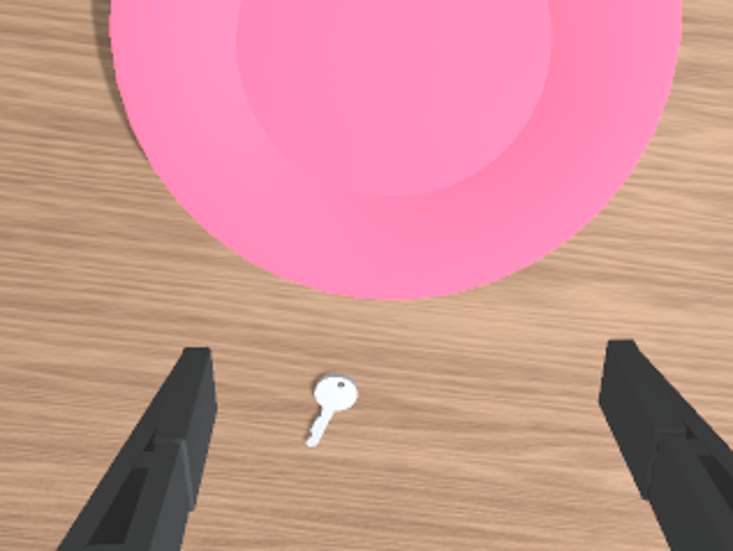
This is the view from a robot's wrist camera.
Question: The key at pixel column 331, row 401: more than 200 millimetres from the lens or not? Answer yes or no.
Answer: Yes.

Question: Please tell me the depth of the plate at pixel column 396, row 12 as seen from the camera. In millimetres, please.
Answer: It's about 334 millimetres away.

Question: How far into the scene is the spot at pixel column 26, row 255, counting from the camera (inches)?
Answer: 15.9 inches.

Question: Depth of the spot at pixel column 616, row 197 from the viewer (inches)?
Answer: I'd say 15.0 inches.

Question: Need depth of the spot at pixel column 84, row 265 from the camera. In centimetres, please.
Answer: 40.7 centimetres, roughly.

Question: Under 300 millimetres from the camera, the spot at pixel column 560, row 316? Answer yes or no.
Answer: No.

